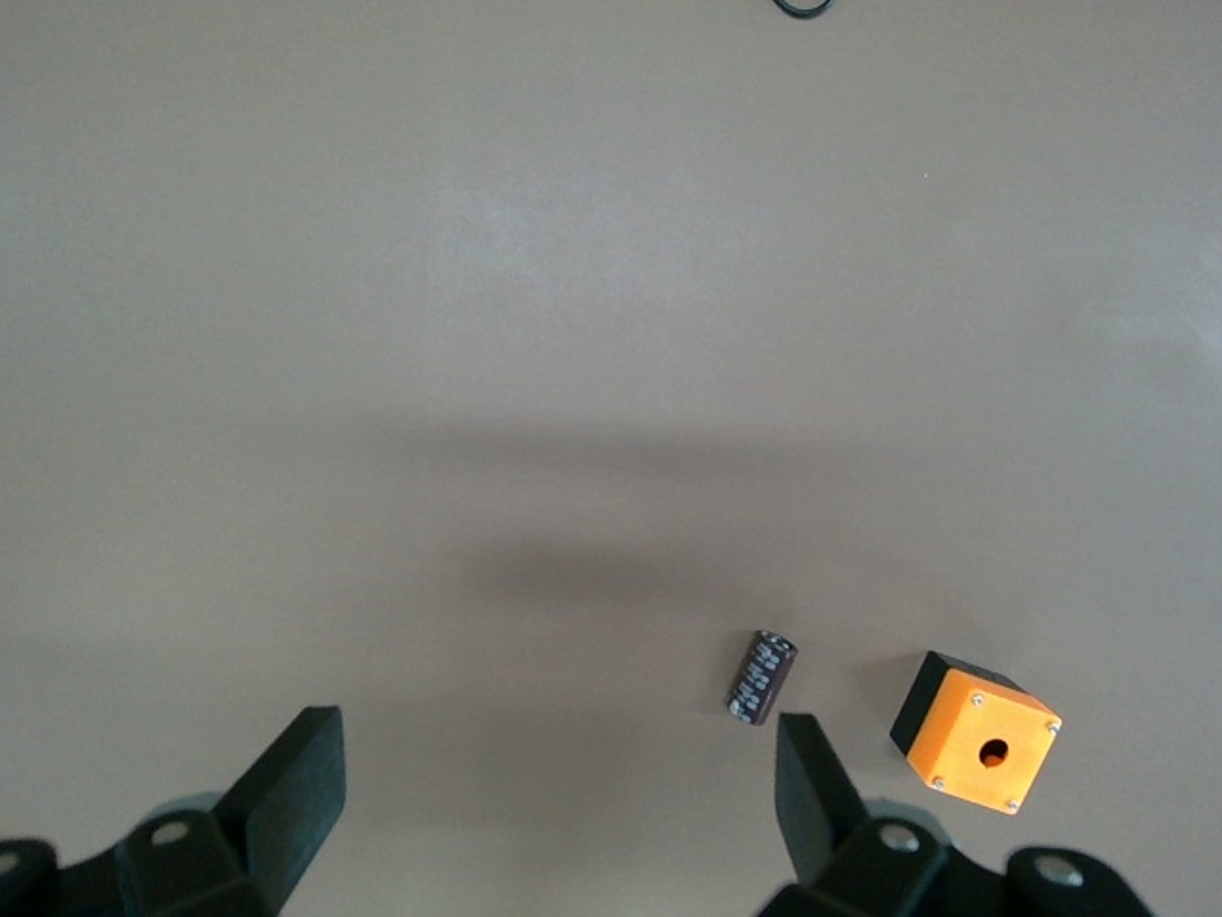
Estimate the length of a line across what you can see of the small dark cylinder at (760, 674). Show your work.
Physical size ≈ 6.7 cm
Edge pixels: (740, 718), (779, 635)
Size in pixels = sqrt((779 - 740)^2 + (718 - 635)^2) = 92 px
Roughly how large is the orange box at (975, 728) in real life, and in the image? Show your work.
Physical size ≈ 9.3 cm
Edge pixels: (944, 794), (1000, 677)
Size in pixels = sqrt((1000 - 944)^2 + (794 - 677)^2) = 130 px
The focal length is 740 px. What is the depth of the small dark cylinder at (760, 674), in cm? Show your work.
Distance from the camera = focal length * physical size / size in pixels = 740 * 6.7 / 92 = 53.9 cm
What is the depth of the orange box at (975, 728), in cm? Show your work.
Distance from the camera = focal length * physical size / size in pixels = 740 * 9.3 / 130 = 52.9 cm
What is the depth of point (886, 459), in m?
0.53
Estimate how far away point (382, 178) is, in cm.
47.9
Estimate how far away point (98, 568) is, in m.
0.51
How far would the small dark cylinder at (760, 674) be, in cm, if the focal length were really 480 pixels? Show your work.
Distance from the camera = focal length * physical size / size in pixels = 480 * 6.7 / 92 = 35.0 cm
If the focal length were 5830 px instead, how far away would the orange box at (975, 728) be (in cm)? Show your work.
Distance from the camera = focal length * physical size / size in pixels = 5830 * 9.3 / 130 = 417.1 cm
